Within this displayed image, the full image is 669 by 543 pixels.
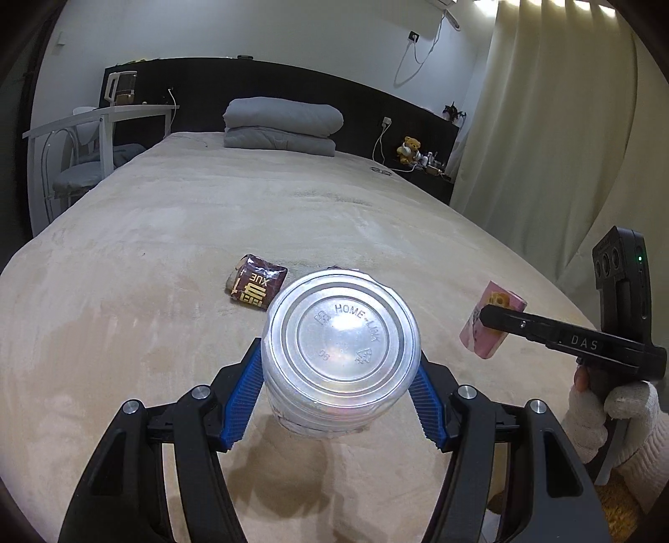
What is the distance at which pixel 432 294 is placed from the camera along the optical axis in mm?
401

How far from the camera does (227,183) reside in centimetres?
59.7

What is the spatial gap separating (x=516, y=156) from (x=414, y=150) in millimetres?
872

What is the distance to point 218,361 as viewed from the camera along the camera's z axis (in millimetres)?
216

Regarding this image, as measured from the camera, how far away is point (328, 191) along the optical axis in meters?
0.664

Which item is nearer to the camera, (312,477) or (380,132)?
(312,477)

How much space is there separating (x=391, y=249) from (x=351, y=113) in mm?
1693

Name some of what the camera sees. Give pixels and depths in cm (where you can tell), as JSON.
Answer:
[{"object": "clear plastic cup", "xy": [340, 355]}, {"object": "brown wrapper", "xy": [257, 286], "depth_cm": 28.3}, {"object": "bed", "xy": [167, 234], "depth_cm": 33.5}, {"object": "pink carton", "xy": [485, 341], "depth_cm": 18.9}]

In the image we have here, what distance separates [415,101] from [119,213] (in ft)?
7.546

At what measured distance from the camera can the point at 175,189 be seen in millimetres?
497

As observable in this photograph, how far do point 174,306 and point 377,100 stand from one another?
2.079 meters

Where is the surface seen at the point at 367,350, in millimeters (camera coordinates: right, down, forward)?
(11, 25, 87)

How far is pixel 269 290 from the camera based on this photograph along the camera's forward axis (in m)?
0.287

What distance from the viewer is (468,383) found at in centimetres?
26.9

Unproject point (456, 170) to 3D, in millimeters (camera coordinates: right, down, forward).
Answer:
(1071, -959, 1963)

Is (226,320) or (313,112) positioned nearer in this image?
(226,320)

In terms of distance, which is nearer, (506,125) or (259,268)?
(259,268)

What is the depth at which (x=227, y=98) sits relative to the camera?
1.330 metres
